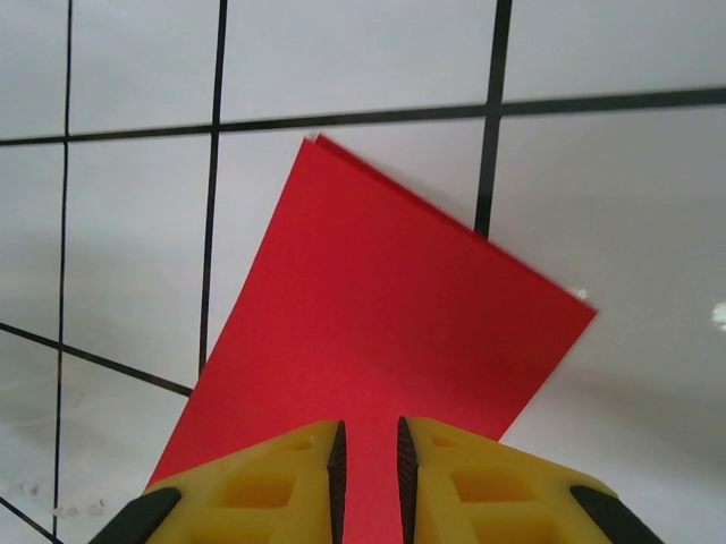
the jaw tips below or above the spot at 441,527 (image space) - Above
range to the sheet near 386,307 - 13.0 cm
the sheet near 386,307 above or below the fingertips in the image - Above
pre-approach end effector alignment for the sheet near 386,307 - Right by 0.5 cm and up by 0.6 cm
